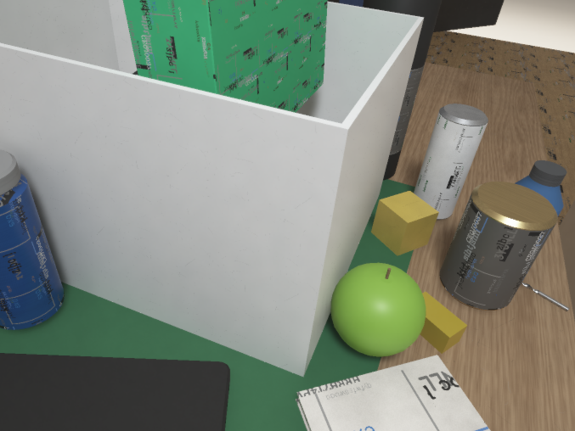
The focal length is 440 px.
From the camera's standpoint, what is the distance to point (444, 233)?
53.0 centimetres

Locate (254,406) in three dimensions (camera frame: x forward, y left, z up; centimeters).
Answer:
(32.9, 2.5, -14.6)

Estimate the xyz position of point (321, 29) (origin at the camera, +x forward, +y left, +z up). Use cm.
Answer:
(44.4, -3.4, 18.8)

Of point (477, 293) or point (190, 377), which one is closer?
point (190, 377)

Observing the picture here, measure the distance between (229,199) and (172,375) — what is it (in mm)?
152

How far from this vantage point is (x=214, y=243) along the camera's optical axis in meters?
0.306

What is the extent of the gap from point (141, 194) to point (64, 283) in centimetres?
17.3

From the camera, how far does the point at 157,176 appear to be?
29.1 cm

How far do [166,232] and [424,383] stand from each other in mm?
235

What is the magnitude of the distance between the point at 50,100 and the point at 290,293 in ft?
0.679

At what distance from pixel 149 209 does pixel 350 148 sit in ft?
0.502

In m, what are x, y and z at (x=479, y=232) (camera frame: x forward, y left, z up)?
(0.392, -0.172, -0.015)

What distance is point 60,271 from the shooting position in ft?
1.327

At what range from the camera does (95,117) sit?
0.283 metres

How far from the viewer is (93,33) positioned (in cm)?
56.1

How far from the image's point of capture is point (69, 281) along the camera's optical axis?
409mm

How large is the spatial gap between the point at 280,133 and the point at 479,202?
234 millimetres

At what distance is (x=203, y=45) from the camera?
0.856 ft

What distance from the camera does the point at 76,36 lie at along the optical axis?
0.538 metres
